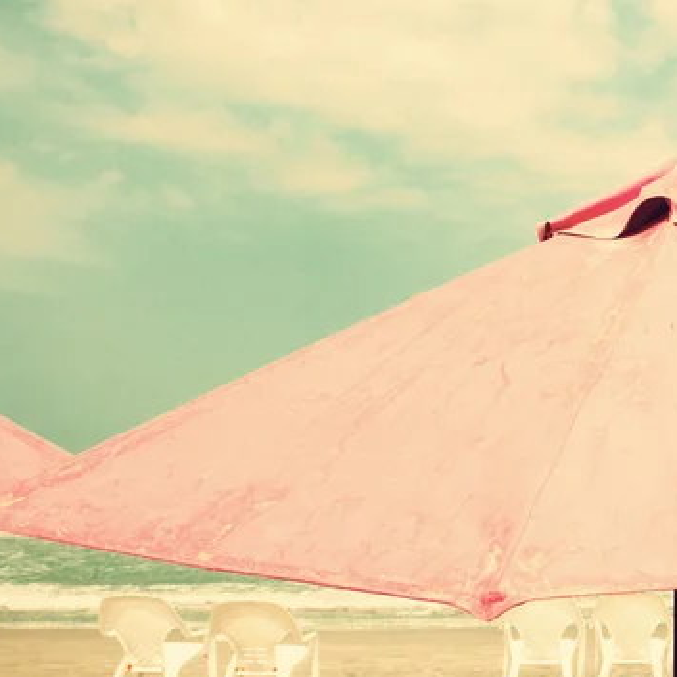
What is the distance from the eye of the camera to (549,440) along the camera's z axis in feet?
8.75

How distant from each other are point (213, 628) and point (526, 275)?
971cm

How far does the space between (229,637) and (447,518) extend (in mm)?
10286

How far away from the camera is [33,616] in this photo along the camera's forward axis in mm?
27557

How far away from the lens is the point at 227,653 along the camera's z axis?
53.8 ft

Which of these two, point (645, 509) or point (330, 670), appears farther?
point (330, 670)

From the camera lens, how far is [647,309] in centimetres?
295

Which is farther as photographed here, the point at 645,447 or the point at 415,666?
the point at 415,666

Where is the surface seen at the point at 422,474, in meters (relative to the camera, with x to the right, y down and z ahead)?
(0.18, 0.29, 2.79)

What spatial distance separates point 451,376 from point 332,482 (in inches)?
15.9

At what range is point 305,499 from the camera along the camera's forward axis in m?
2.88

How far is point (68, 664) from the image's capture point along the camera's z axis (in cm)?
1718

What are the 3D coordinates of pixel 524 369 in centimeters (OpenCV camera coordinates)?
(43, 7, 295)

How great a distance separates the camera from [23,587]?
1379 inches

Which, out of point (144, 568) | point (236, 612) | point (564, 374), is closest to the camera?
point (564, 374)

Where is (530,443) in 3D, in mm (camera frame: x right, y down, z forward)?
(400, 219, 2685)

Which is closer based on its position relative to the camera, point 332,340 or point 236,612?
point 332,340

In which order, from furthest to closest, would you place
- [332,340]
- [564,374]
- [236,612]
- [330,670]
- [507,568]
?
[330,670]
[236,612]
[332,340]
[564,374]
[507,568]

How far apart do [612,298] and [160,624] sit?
10548 millimetres

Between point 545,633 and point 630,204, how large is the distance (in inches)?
413

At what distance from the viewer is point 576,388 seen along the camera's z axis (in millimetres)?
2789

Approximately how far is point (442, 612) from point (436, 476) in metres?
24.6

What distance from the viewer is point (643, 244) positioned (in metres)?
3.31
